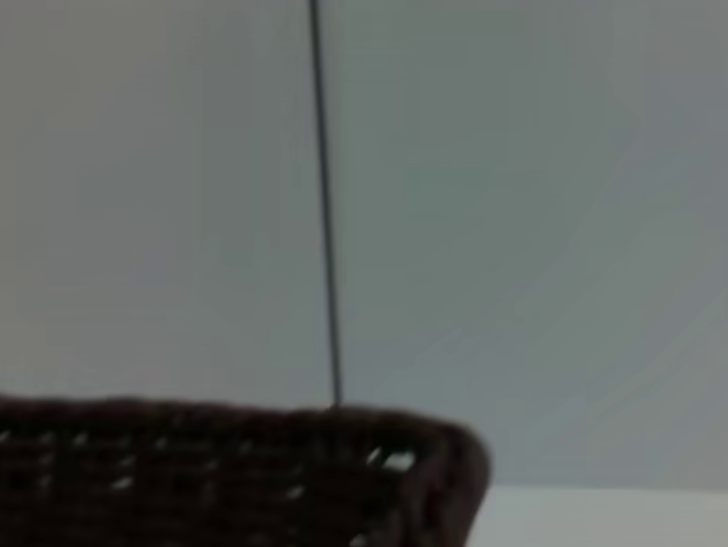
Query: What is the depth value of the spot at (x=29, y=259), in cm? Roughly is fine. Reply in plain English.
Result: From the viewpoint of this photo, the spot at (x=29, y=259) is 54 centimetres away.
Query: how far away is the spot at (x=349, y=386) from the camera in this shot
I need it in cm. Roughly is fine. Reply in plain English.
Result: From the viewpoint of this photo, the spot at (x=349, y=386) is 54 centimetres away.
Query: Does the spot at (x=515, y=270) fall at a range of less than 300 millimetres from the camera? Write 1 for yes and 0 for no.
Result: 0
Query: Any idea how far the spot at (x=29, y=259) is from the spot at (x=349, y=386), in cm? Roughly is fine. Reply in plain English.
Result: The spot at (x=29, y=259) and the spot at (x=349, y=386) are 16 centimetres apart.
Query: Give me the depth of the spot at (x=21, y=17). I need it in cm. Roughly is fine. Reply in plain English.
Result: The z-distance from the camera to the spot at (x=21, y=17) is 50 centimetres.
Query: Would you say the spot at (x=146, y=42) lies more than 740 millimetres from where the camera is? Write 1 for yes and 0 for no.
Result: 0
